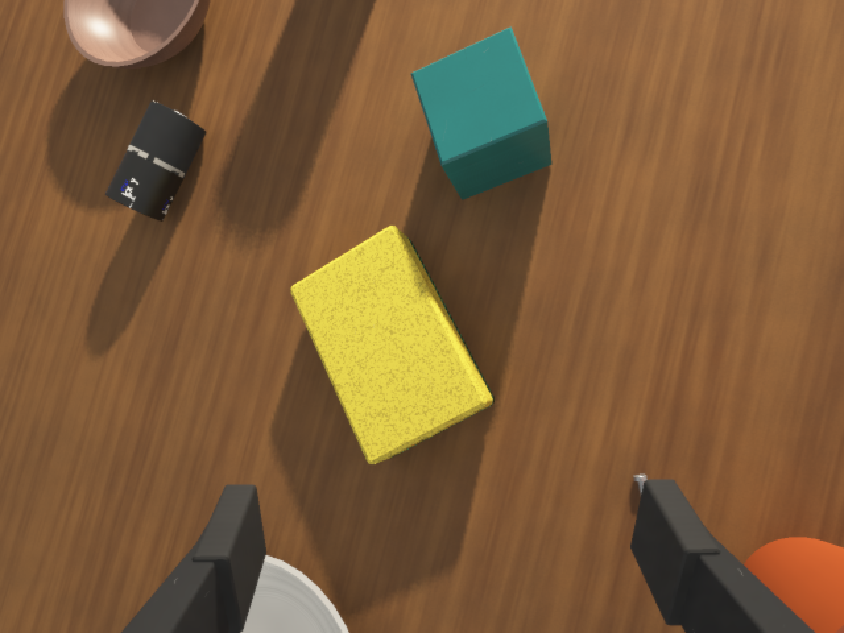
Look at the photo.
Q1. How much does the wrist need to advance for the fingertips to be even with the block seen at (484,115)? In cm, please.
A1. 14 centimetres

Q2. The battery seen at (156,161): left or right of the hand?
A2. Left

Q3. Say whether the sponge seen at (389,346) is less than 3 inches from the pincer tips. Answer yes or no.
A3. No

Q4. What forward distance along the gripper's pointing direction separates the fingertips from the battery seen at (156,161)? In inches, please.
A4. 8 inches

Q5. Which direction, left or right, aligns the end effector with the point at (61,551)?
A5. Left

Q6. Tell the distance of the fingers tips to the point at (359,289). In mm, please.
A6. 141 millimetres

